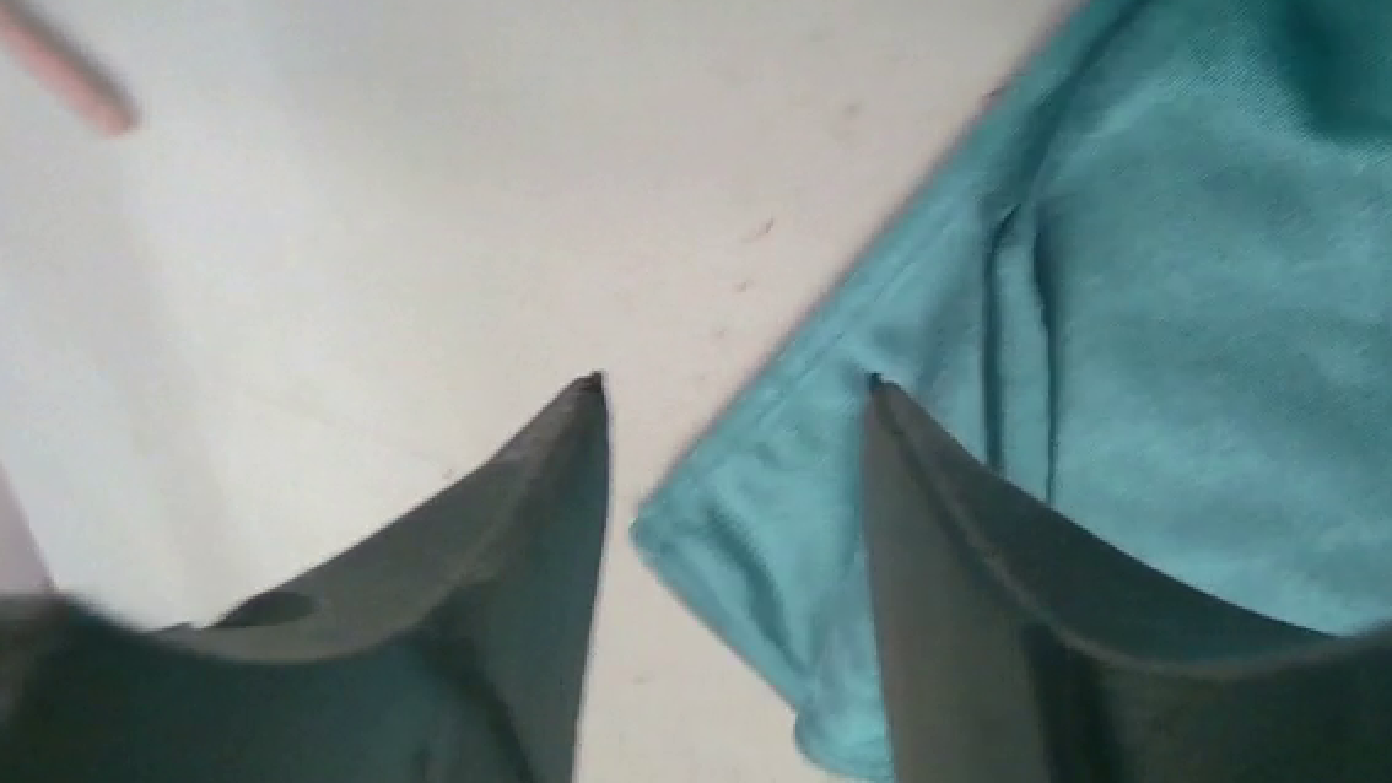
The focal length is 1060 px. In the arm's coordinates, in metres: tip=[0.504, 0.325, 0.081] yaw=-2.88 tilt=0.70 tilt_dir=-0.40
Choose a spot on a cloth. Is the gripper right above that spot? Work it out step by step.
Cloth: pixel (1319, 285)
Where the gripper would land: (915, 237)
Gap right in the picture ≈ 0.066 m
Gap up in the picture ≈ 0.009 m (measured parallel to the ground, though from here the point appears below the landing spot)
Picture right, in the arm's axes = (cos(yaw), sin(yaw)) = (cos(-2.88), sin(-2.88)) = (-0.966, -0.259)
Picture up, in the arm's axes = (-sin(yaw), cos(yaw)) = (0.259, -0.966)
Move = gap right × picture right + gap up × picture up = 0.066 × (-0.966, -0.259) + 0.009 × (0.259, -0.966) = (-0.061, -0.026) m
Target = tip + move = (0.504, 0.325) + (-0.061, -0.026) = (0.443, 0.299) m
Distance to move = √((-0.061)² + (-0.026)²) = 0.066 m
Lined up (within 0.02 m)? 0.066 ≥ 0.02, so no
